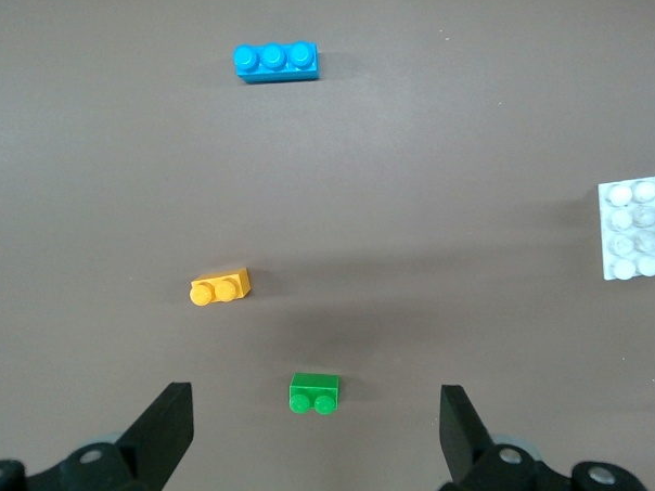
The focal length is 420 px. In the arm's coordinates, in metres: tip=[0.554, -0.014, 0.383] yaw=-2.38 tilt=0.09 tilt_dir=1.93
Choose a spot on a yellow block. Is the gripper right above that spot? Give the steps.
Yellow block: pixel (229, 285)
Spot straight below the gripper: (347, 232)
Gap right in the picture: about -0.144 m
Gap up in the picture: about -0.056 m
Picture right, in the arm's axes = (cos(yaw), sin(yaw)) = (cos(-2.38), sin(-2.38)) = (-0.724, -0.690)
Picture up, in the arm's axes = (-sin(yaw), cos(yaw)) = (0.690, -0.724)
Move = gap right * picture right + gap up * picture up = -0.144 * (-0.724, -0.690) + (-0.056) * (0.690, -0.724) = (0.066, 0.140) m
Target = tip + move = (0.554, -0.014) + (0.066, 0.140) = (0.620, 0.126) m
Length of the move = sqrt(0.066^2 + 0.140^2) = 0.155 m
Lined up (within 0.02 m)? 0.155 >= 0.02, so no
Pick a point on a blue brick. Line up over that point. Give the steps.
Blue brick: pixel (274, 62)
Spot straight below the gripper: (347, 232)
Gap right in the picture: about -0.077 m
Gap up in the picture: about 0.205 m
Picture right, in the arm's axes = (cos(yaw), sin(yaw)) = (cos(-2.38), sin(-2.38)) = (-0.724, -0.690)
Picture up, in the arm's axes = (-sin(yaw), cos(yaw)) = (0.690, -0.724)
Move = gap right * picture right + gap up * picture up = -0.077 * (-0.724, -0.690) + 0.205 * (0.690, -0.724) = (0.197, -0.095) m
Target = tip + move = (0.554, -0.014) + (0.197, -0.095) = (0.751, -0.109) m
Length of the move = sqrt(0.197^2 + (-0.095)^2) = 0.219 m
Lined up before moving (within 0.02 m)? 0.219 >= 0.02, so no
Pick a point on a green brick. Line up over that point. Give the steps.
Green brick: pixel (311, 390)
Spot straight below the gripper: (347, 232)
Gap right in the picture: about -0.049 m
Gap up in the picture: about -0.199 m
Picture right, in the arm's axes = (cos(yaw), sin(yaw)) = (cos(-2.38), sin(-2.38)) = (-0.724, -0.690)
Picture up, in the arm's axes = (-sin(yaw), cos(yaw)) = (0.690, -0.724)
Move = gap right * picture right + gap up * picture up = -0.049 * (-0.724, -0.690) + (-0.199) * (0.690, -0.724) = (-0.102, 0.178) m
Target = tip + move = (0.554, -0.014) + (-0.102, 0.178) = (0.452, 0.164) m
Length of the move = sqrt((-0.102)^2 + 0.178^2) = 0.205 m
Lined up before moving (within 0.02 m)? 0.205 >= 0.02, so no
